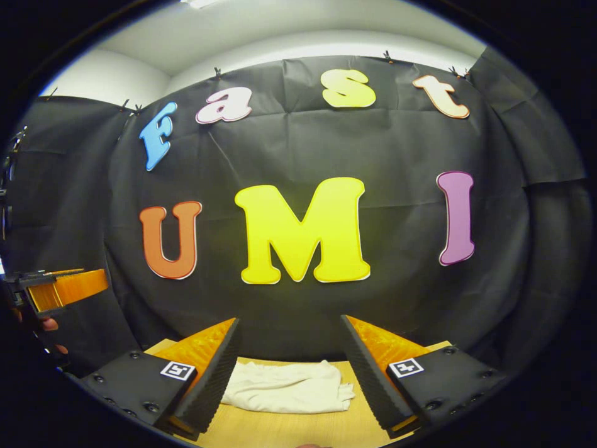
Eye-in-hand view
- the spot at pixel (356,132) range from camera: 20.9 inches
- the spot at pixel (192,135) z distance from camera: 23.4 inches
- straight-line distance the spot at pixel (356,132) to the spot at pixel (322,105): 6.5 inches
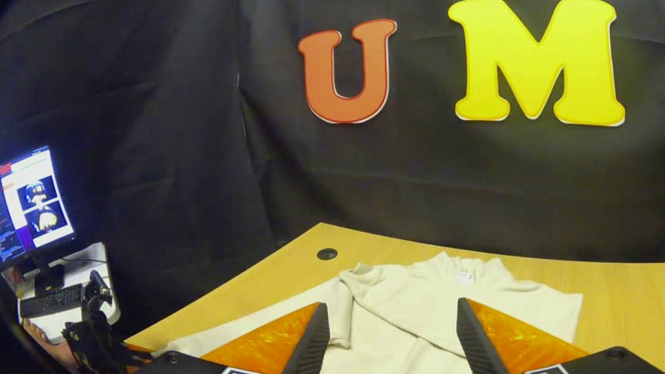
- the spot at pixel (470,263) range from camera: 23.0 inches
- the spot at pixel (583,3) z distance from camera: 11.9 inches
- straight-line distance the spot at pixel (489,271) to the spot at pixel (312,294): 15.0 inches
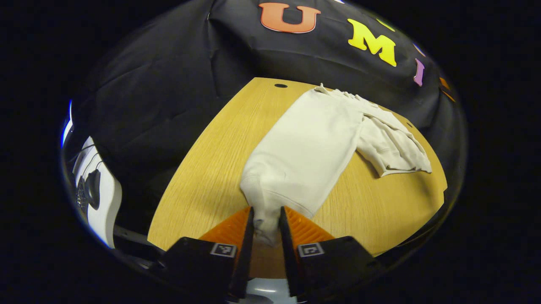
- the wooden table at (211,169) range from camera: 7.3 inches
- the spot at pixel (170,149) z distance from camera: 23.1 inches
- straight-line distance the wooden table at (211,169) to the spot at pixel (170,149): 23.6 inches
